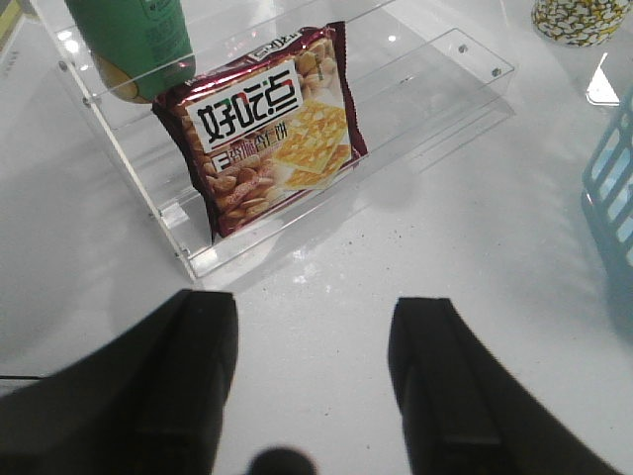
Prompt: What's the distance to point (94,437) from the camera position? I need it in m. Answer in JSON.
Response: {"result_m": 0.065}

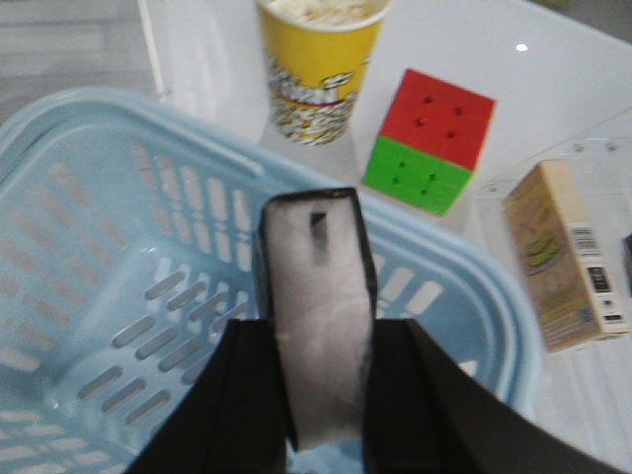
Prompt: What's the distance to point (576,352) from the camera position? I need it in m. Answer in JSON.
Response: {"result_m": 0.446}

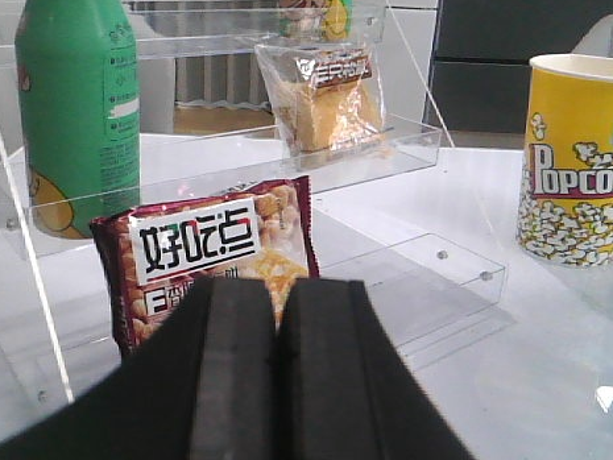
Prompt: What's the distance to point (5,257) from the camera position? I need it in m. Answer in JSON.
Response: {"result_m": 0.562}

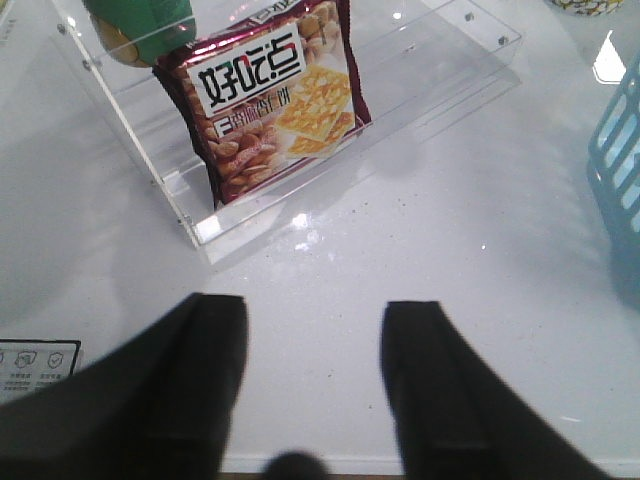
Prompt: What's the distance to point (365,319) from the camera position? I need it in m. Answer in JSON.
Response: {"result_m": 0.344}

